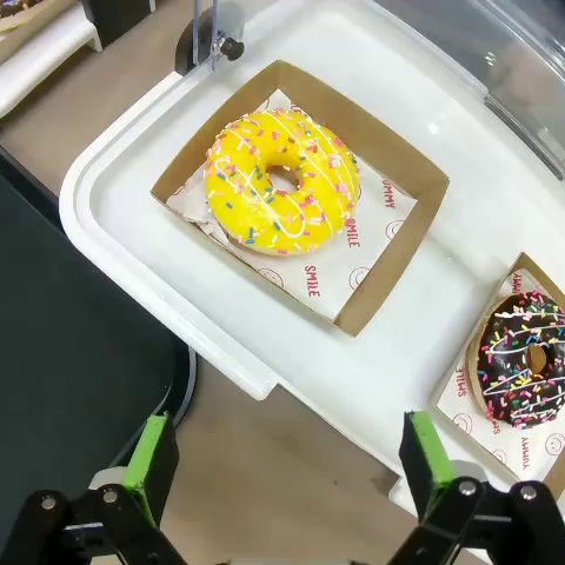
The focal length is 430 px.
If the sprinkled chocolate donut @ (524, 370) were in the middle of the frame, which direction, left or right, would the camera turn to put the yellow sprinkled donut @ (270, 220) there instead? Left
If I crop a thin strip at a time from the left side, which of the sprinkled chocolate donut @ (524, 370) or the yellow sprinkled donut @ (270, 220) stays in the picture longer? The sprinkled chocolate donut
